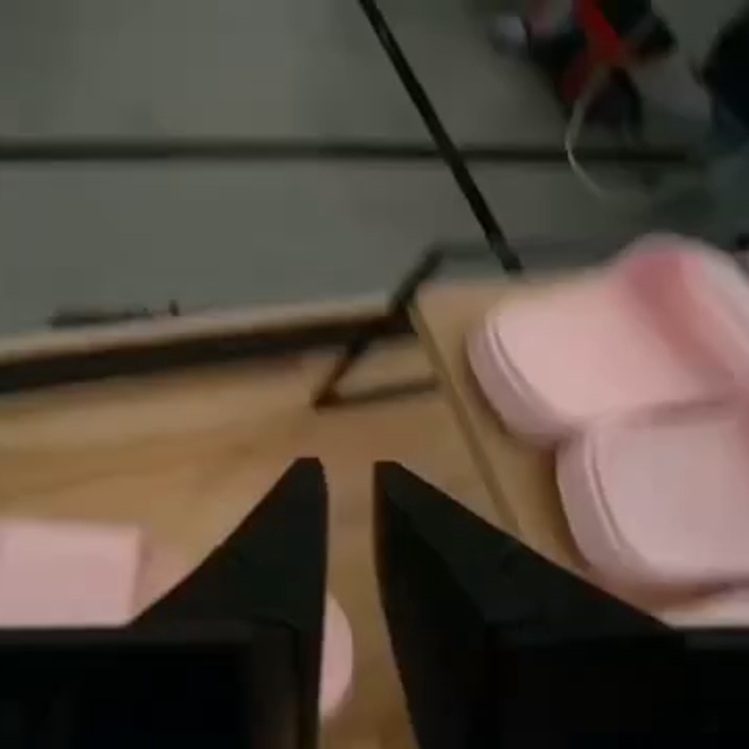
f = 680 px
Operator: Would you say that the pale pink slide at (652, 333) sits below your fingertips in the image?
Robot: No.
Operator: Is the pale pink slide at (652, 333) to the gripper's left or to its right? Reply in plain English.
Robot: Hmm, right.
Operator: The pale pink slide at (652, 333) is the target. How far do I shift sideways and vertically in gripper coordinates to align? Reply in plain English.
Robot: Shift 0.198m to the right and 0.051m down.
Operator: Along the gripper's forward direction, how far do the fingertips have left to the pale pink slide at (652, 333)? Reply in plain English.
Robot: 0.277m more.
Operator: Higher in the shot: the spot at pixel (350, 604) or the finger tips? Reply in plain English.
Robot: The finger tips are higher in the shot.
